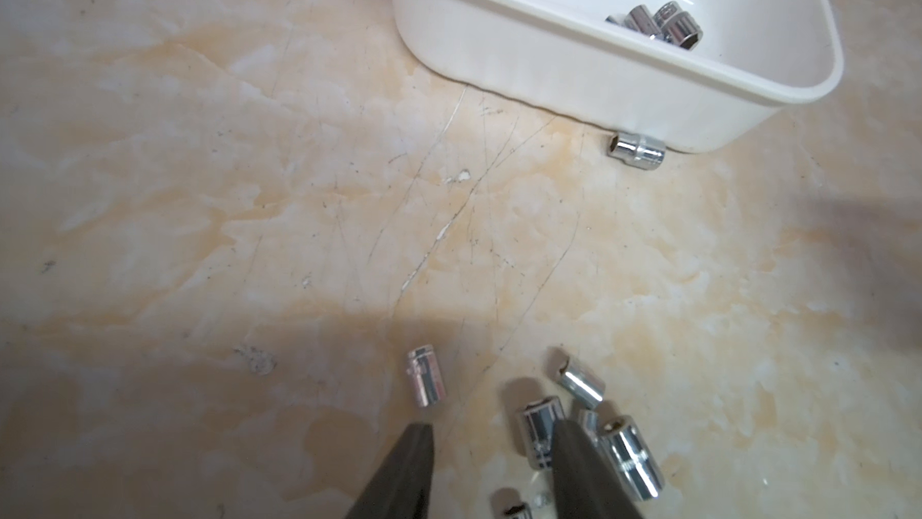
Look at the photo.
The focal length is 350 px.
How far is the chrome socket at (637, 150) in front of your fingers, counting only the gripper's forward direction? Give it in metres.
0.139m

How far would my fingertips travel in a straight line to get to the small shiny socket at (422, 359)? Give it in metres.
0.055m

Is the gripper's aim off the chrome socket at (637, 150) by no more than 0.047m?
No

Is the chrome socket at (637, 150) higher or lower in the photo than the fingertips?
Higher

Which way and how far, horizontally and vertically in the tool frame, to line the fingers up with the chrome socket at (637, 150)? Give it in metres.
Right 0.085m and up 0.043m

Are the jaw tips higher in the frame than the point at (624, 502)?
Yes

